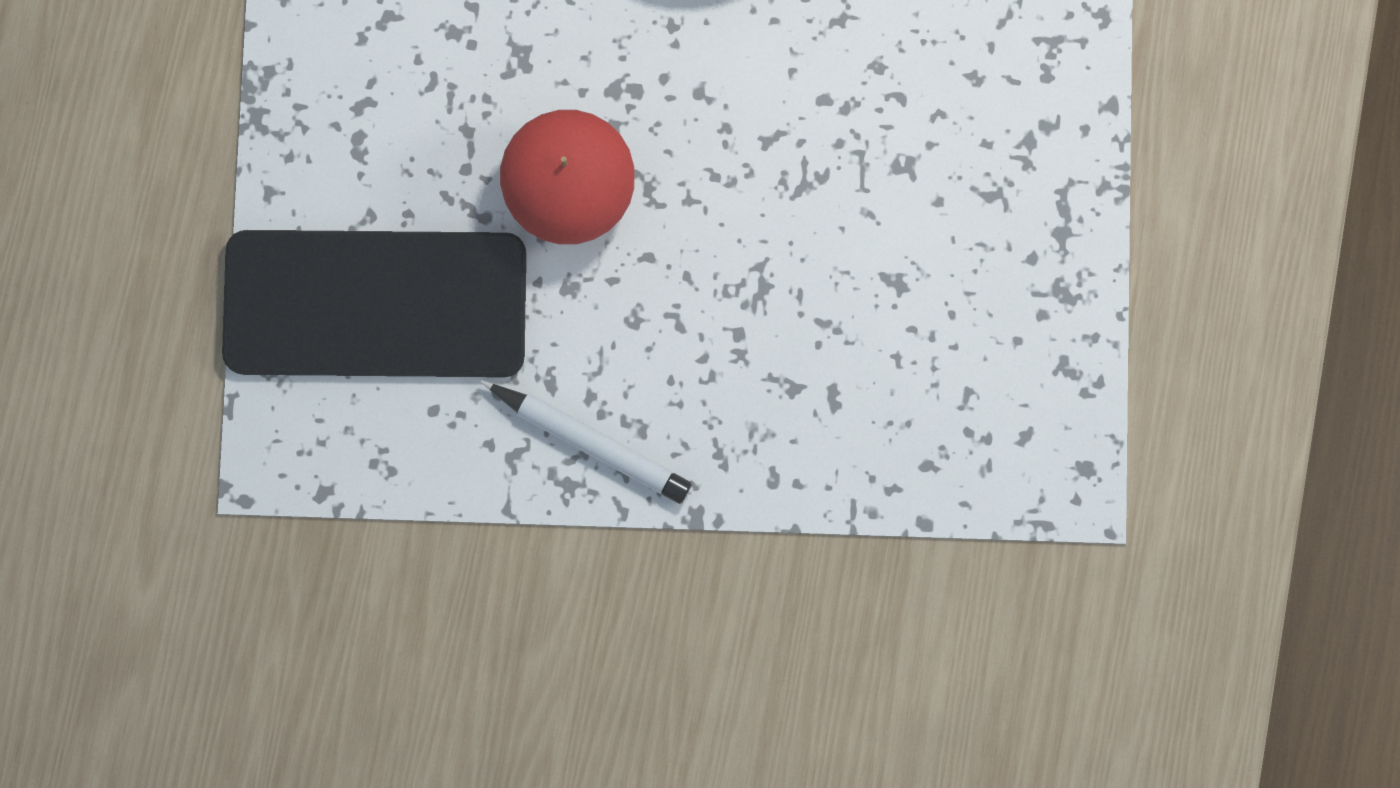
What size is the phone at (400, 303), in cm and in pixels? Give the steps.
True span ≈ 14.7 cm
Edge pixels: (224, 302), (525, 305)
Apparent span = √((525 − 224)² + (305 − 302)²) = 301 px
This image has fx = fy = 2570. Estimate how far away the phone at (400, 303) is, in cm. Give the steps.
Distance = focal length × true span ÷ apparent span = 2570 × 14.7 ÷ 301 = 125.5 cm
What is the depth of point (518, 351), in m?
1.25
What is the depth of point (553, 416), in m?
1.24
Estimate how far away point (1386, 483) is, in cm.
209.9
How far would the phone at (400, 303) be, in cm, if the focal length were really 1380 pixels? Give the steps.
Distance = focal length × true span ÷ apparent span = 1380 × 14.7 ÷ 301 = 67.4 cm
